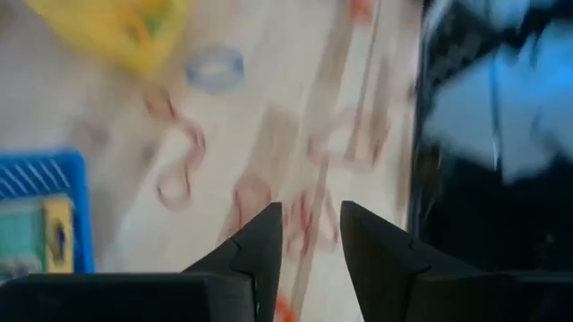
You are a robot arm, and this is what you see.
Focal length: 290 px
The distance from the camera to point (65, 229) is 22.3 cm.
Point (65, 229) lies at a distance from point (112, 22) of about 22.2 cm.
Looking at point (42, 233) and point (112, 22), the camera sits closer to point (42, 233).
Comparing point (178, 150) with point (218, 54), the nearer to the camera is point (178, 150).
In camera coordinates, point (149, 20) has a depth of 32.5 cm.
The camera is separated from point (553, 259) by 58.4 cm.
